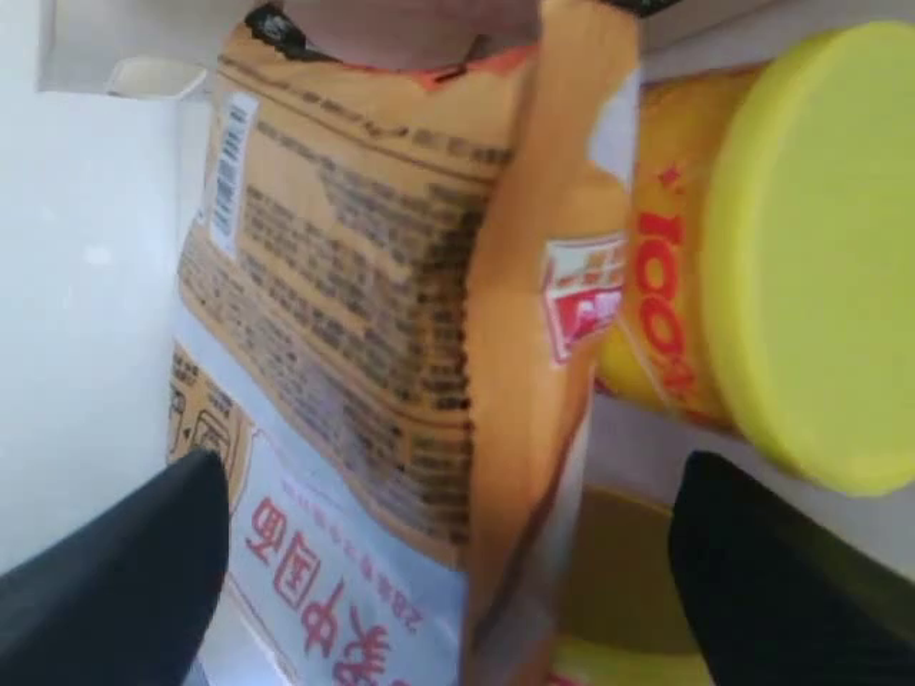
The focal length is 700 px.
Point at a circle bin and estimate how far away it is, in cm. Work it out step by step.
Location: (764, 327)
Edge pixels: (757, 66), (757, 446)
Apparent span = 446 - 66 = 380 px
Real span: about 5.5 cm
Depth = focal length * real span / apparent span = 700 * 5.5 / 380 = 10.1 cm
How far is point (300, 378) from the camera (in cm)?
12.8
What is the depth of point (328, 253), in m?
0.114
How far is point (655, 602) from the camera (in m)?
0.110
